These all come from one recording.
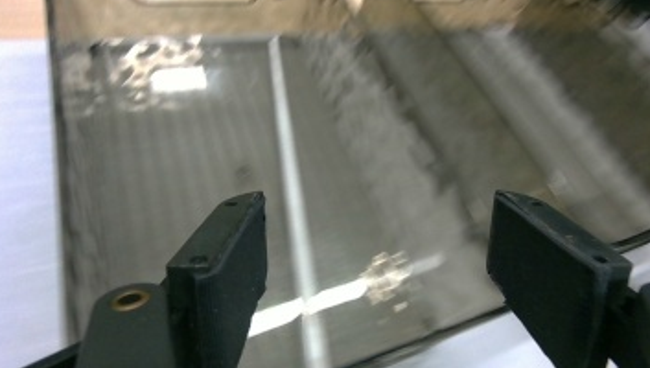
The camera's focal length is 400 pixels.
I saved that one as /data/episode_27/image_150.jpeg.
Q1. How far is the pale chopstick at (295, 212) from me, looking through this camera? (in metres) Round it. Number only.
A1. 0.24

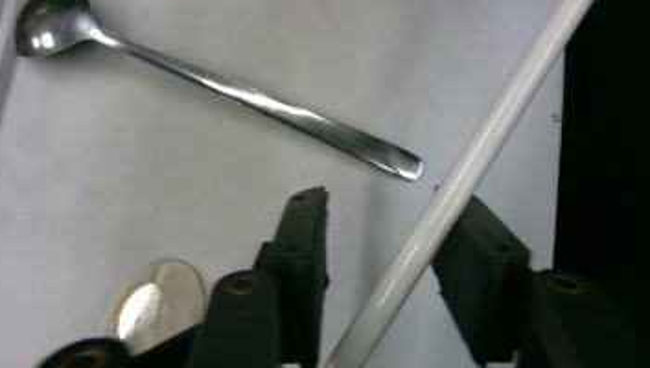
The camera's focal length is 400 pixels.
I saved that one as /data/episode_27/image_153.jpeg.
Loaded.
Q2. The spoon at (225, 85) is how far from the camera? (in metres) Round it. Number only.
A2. 0.15

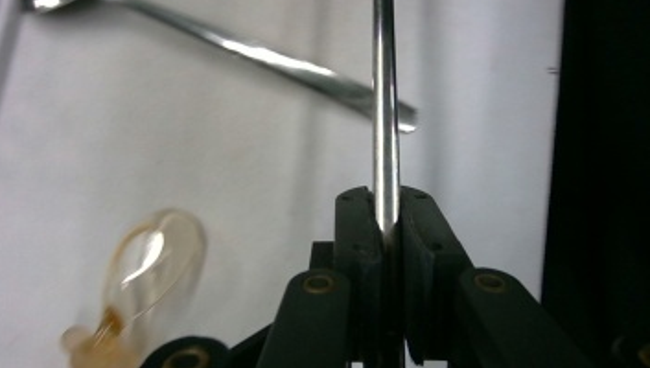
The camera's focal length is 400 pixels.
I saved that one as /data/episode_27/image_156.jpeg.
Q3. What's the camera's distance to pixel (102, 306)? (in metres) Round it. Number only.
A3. 0.15

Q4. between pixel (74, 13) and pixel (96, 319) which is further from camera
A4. pixel (74, 13)

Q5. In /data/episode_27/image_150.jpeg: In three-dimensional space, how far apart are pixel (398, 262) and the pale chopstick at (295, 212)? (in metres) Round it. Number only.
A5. 0.07

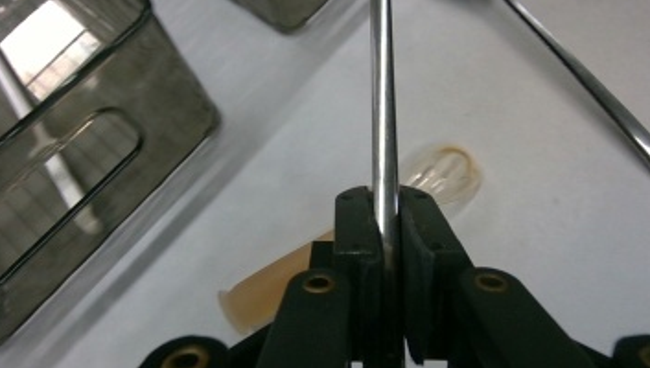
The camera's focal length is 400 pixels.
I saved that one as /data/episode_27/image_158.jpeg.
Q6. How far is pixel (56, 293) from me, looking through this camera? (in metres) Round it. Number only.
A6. 0.19

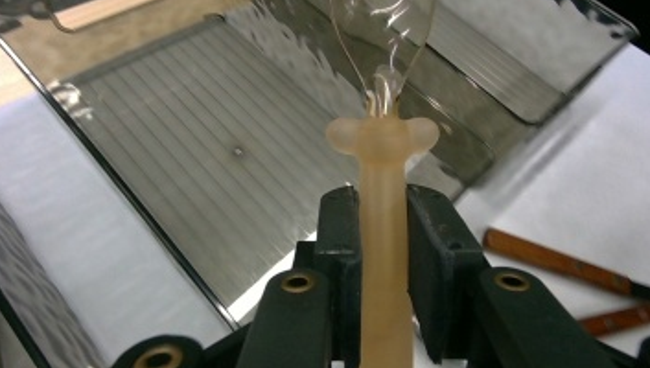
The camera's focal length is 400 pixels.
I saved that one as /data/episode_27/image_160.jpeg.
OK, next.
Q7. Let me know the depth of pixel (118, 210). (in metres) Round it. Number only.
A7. 0.25

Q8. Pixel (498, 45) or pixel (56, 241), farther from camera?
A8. pixel (498, 45)

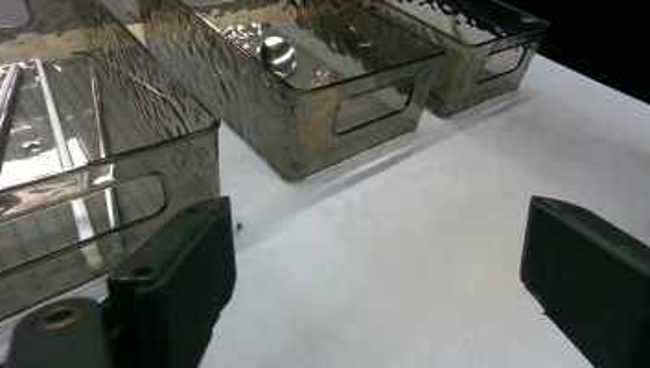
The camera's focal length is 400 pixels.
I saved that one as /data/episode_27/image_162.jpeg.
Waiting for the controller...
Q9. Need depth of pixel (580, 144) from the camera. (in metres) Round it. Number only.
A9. 0.39

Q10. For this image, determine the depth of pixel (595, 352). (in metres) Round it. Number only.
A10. 0.08

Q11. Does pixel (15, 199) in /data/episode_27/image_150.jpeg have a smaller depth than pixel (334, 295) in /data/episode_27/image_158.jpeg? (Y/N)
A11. N

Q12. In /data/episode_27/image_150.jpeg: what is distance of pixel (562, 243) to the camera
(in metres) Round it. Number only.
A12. 0.07

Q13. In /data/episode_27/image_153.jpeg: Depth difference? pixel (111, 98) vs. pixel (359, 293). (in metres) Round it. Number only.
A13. 0.03

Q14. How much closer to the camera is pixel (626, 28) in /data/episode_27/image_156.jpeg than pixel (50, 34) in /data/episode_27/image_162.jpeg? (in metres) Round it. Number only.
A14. 0.21

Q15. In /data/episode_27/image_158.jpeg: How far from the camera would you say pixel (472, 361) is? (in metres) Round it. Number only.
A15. 0.06

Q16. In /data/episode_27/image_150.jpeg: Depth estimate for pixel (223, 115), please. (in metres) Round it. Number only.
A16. 0.27

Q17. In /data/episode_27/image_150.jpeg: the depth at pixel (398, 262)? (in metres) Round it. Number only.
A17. 0.23

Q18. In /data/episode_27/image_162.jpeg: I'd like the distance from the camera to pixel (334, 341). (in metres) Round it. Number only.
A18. 0.21

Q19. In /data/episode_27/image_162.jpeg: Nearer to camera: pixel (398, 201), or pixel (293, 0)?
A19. pixel (398, 201)

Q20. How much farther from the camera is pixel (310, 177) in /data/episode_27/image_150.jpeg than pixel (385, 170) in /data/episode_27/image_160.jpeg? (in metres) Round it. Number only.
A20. 0.17

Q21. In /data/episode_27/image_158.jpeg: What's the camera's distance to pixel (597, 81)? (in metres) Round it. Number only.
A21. 0.18

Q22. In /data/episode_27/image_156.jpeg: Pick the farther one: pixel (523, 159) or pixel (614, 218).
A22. pixel (614, 218)

